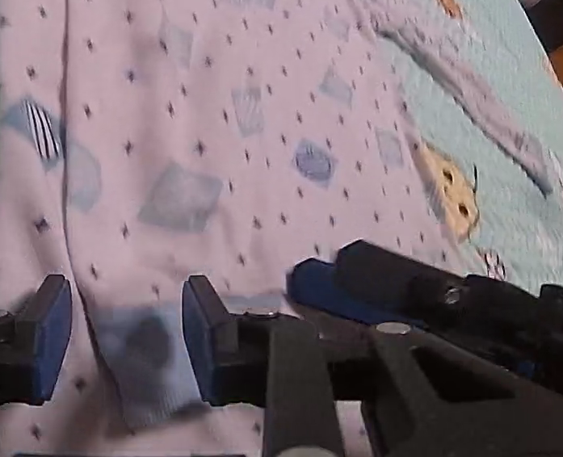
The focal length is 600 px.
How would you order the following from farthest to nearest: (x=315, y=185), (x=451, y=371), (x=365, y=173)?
(x=365, y=173) > (x=315, y=185) > (x=451, y=371)

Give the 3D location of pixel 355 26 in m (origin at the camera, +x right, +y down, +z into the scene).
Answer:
(0.058, -0.143, 0.419)

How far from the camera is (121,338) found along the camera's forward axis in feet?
0.567

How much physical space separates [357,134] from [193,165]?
0.144m

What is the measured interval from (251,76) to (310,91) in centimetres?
4.8

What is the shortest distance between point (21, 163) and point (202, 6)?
0.150 meters

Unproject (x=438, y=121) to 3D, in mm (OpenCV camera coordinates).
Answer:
(128, -81, 467)

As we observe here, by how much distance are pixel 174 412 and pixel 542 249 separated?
476 mm

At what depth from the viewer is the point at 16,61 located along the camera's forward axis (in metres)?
0.179

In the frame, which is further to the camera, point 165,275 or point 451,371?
point 165,275

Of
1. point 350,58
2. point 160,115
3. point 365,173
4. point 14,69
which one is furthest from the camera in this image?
point 350,58

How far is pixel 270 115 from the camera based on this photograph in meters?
0.282

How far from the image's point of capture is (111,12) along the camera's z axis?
0.224 m

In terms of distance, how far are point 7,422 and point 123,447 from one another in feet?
0.127

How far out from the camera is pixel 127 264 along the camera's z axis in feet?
0.604

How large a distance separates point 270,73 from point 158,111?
0.097m

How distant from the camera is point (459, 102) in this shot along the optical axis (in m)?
0.530

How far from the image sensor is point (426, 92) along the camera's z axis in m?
0.476

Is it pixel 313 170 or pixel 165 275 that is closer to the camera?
pixel 165 275

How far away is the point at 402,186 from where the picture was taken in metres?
0.356

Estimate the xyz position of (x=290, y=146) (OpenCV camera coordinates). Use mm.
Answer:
(4, -38, 283)

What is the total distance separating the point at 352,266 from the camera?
7.79 inches

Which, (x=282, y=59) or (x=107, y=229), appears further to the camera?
(x=282, y=59)
